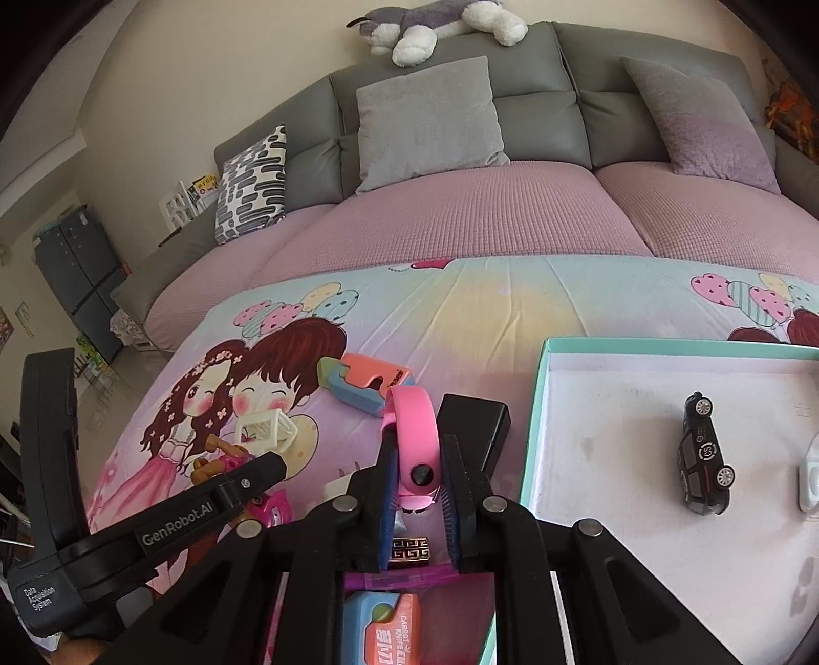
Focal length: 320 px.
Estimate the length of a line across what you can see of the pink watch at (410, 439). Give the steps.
Physical span ≈ 5.2 cm
Endpoints: (402, 385), (422, 510)
Span in pixels = sqrt((422 - 402)^2 + (510 - 385)^2) = 127 px
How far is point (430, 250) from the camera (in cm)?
41.9
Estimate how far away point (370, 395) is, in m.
0.229
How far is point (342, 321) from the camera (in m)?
0.332
